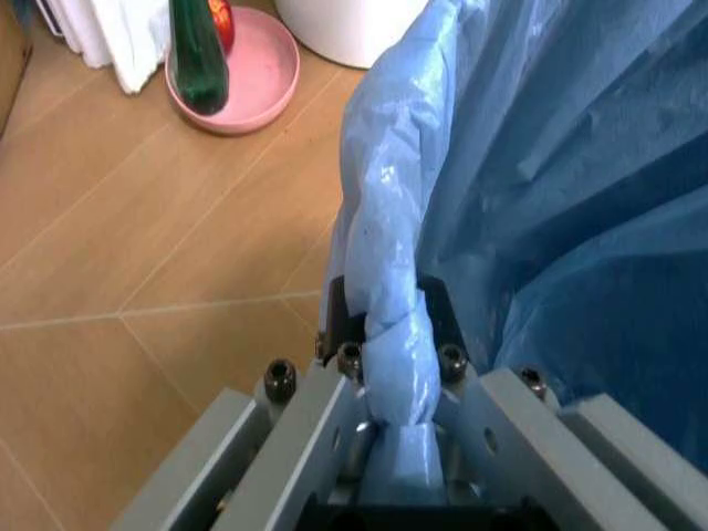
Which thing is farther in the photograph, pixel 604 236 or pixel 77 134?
pixel 77 134

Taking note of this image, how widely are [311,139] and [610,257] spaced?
0.46 m

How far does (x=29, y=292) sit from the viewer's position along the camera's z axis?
0.43 m

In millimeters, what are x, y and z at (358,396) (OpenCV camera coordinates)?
(2, 26, 94)

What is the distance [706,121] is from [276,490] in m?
0.20

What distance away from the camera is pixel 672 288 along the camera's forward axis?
0.593 ft

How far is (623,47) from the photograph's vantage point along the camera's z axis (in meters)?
0.15

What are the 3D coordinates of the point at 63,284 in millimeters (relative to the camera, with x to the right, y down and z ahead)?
(-358, 17, 443)

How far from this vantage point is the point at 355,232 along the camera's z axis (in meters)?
0.10

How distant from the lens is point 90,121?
1.758 feet

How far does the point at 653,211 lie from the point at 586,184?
33 mm

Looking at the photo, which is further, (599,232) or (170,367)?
(170,367)

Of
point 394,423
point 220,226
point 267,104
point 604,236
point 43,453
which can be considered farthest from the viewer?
point 267,104

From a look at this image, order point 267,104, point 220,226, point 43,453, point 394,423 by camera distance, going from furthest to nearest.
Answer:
point 267,104 > point 220,226 > point 43,453 > point 394,423

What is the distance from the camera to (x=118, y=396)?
40.5 centimetres

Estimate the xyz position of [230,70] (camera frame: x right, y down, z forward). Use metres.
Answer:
(-0.199, -0.245, 0.592)

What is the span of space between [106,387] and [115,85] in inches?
14.51

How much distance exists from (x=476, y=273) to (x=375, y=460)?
0.491ft

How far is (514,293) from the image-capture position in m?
0.24

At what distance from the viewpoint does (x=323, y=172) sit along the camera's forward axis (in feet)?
1.82

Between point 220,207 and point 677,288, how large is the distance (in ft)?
1.60

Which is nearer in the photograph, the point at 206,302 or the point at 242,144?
the point at 206,302

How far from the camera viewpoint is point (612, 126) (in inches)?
6.57
